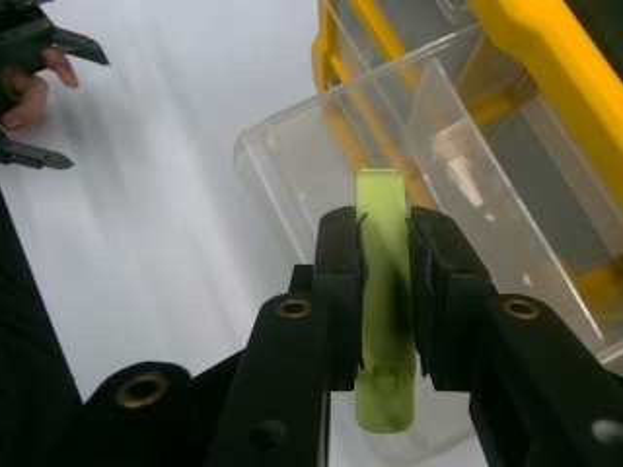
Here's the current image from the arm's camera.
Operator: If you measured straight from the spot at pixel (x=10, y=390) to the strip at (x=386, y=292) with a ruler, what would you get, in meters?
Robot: about 0.503m
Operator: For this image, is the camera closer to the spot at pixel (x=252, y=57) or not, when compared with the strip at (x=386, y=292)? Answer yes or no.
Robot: no
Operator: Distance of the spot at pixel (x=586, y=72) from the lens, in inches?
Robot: about 4.6in
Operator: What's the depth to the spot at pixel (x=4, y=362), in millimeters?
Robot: about 461mm
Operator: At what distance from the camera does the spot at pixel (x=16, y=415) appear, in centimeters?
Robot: about 44.9cm
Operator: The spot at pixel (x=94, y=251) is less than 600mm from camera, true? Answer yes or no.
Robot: yes
